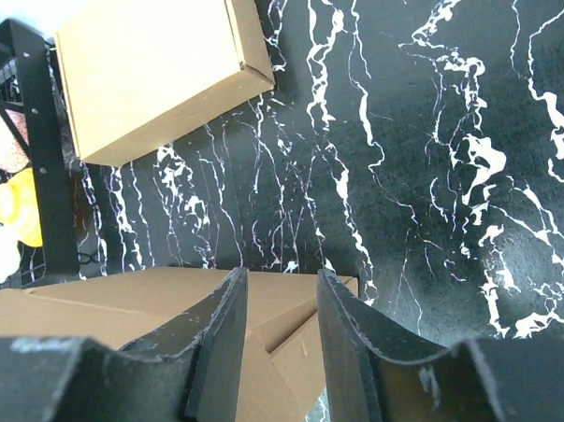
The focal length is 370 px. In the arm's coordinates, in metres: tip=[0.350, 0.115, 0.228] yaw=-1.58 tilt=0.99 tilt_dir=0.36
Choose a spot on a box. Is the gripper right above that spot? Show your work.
Box: pixel (153, 69)
Going straight down, the gripper lands at: (397, 252)
Error right in the picture ~ -0.237 m
Error up in the picture ~ 0.197 m
Picture right, in the arm's axes = (cos(yaw), sin(yaw)) = (cos(-1.58), sin(-1.58)) = (-0.009, -1.000)
Picture up, in the arm's axes = (-sin(yaw), cos(yaw)) = (1.000, -0.009)
Move = error right * picture right + error up * picture up = -0.237 * (-0.009, -1.000) + 0.197 * (1.000, -0.009) = (0.199, 0.235) m
New position = tip + move = (0.350, 0.115) + (0.199, 0.235) = (0.549, 0.350) m
Length of the move = sqrt(0.199**2 + 0.235**2) = 0.308 m
Lined up (within 0.02 m)? 0.308 >= 0.02, so no
